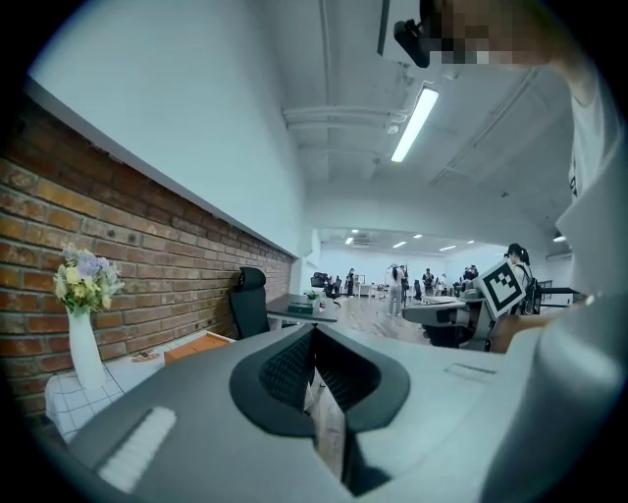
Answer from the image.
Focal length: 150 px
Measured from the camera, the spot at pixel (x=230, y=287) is 0.99 m away.
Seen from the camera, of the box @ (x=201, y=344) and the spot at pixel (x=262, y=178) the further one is the spot at pixel (x=262, y=178).
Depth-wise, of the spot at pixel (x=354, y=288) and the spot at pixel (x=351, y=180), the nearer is the spot at pixel (x=351, y=180).
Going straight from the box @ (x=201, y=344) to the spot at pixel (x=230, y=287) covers 0.56 m.
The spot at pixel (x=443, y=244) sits 4.45 m from the camera.
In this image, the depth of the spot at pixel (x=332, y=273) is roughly 5.47 m.
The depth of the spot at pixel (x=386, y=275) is 5.23 m.
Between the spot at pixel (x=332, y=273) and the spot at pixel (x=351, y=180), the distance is 3.43 m.
